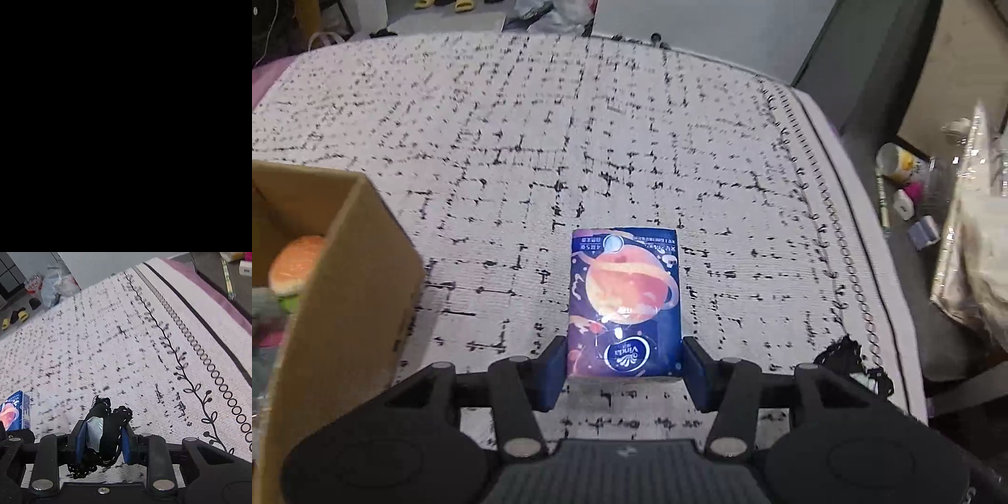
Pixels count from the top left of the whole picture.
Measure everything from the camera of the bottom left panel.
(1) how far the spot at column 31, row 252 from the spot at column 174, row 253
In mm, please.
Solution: about 1848 millimetres
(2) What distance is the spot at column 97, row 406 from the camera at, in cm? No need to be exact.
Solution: about 14 centimetres
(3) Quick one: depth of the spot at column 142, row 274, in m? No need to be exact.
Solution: about 0.45 metres
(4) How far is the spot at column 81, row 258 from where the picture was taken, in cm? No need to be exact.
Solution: about 127 centimetres
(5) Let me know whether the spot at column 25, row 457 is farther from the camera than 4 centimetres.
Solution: yes
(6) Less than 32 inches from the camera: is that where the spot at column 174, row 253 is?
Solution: no
